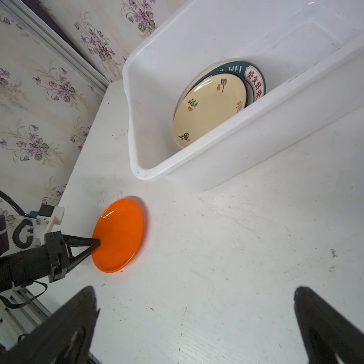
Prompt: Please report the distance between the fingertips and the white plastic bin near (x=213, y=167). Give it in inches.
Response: 8.9 in

